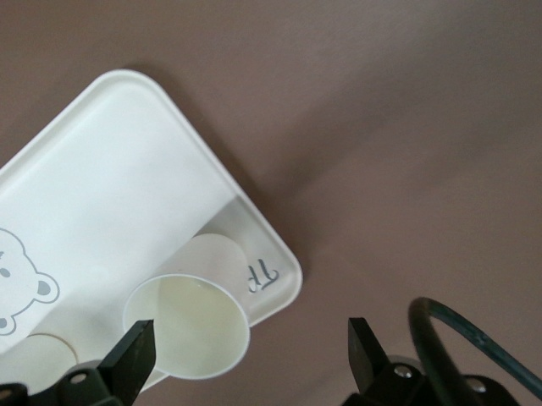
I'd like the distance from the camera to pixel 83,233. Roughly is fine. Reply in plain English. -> Along the camera's viewing axis, pixel 83,233 is 27 centimeters out.
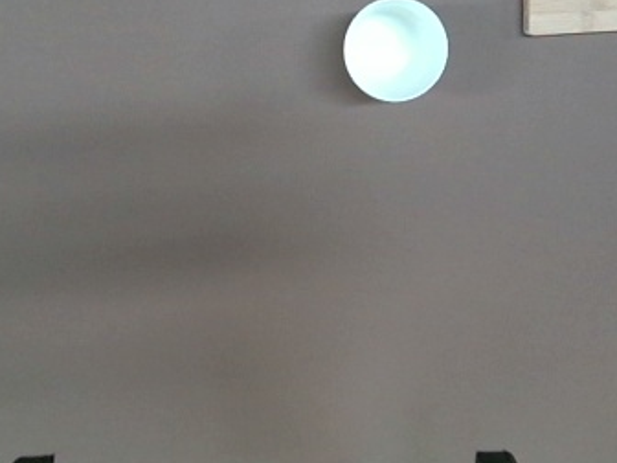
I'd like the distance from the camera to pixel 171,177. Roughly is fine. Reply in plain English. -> Along the camera's viewing axis, pixel 171,177 is 63 centimeters out.
